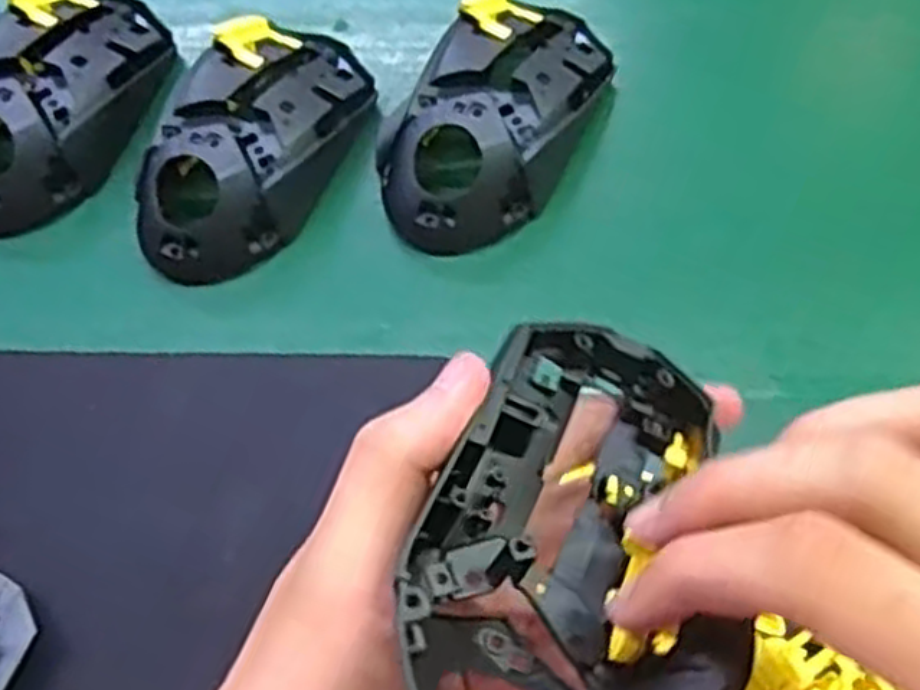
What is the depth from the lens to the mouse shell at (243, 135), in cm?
39.2
